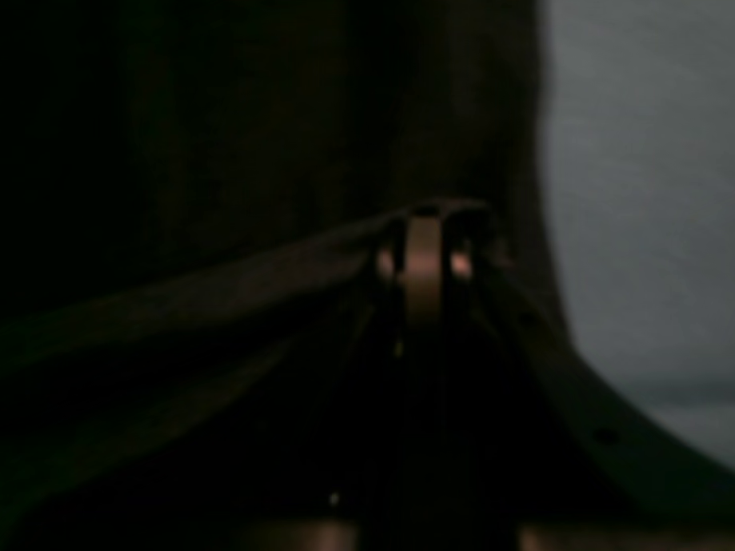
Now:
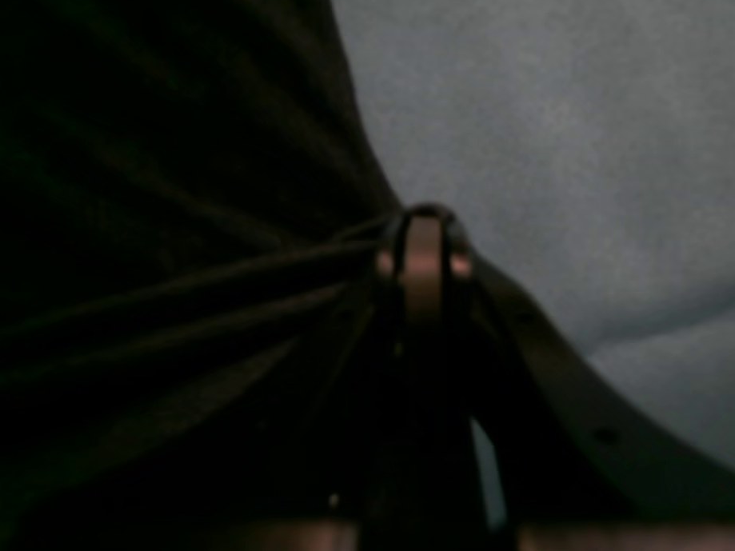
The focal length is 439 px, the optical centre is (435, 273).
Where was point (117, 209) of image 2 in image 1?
[347, 190]
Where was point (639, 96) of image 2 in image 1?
out of view
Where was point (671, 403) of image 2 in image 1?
out of view
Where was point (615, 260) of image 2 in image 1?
out of view
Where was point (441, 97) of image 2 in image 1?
[661, 118]
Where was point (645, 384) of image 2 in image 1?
out of view
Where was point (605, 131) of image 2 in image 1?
out of view
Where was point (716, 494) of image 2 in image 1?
on the gripper
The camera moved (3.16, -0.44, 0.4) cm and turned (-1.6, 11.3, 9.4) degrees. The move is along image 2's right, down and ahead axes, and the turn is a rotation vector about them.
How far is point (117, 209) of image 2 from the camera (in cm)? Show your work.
In image 1: (347, 190)
Lens distortion: small
With the camera's turn undone = (347, 190) rotated by (1.6, -11.3, -9.4) degrees = (237, 195)
Parallax in x = 237 - 117 = 120 px
Pixels from centre = 237 - 435 = -198 px
Depth = (focal length * move right - pixels from centre * move ahead) / parallax = (439 * 3.16 - (-198) * 0.4) / 120 = (1387.24 - (-79.2)) / 120 = 1466.44 / 120 = 12.2 cm
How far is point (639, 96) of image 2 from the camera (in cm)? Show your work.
In image 1: out of view, so can't triangulate
Estimated depth ≈ 15.0 cm
